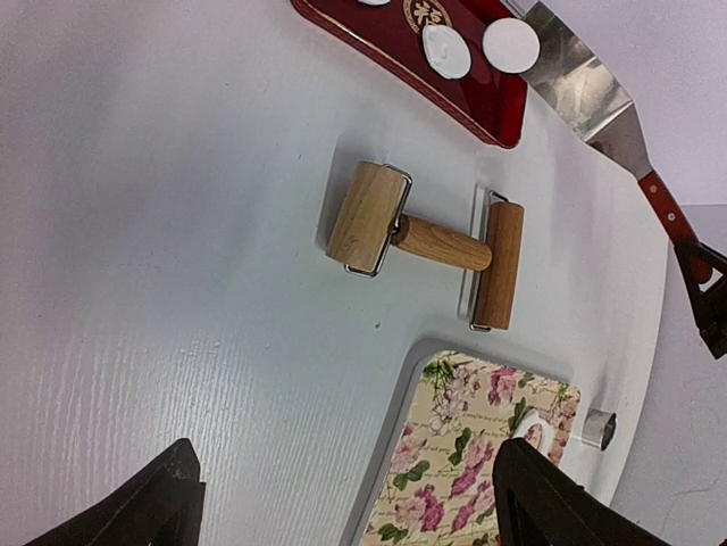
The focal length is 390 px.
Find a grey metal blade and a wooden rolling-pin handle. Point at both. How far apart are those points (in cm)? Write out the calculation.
Grey metal blade: pixel (569, 76), depth ≈ 29.3 cm
Wooden rolling-pin handle: pixel (425, 239), depth ≈ 24.8 cm
Offset in the image plane ≈ 22.2 cm
Depth offset = 29.3 - 24.8 = 4.5 cm
Total distance = √(offset in the image plane² + depth offset²) = √(22.2² + 4.5²) = 22.7 cm
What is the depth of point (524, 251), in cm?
35.4
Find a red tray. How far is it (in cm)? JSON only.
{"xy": [485, 101], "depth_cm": 32.0}
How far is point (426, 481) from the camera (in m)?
0.290
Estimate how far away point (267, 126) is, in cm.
22.0
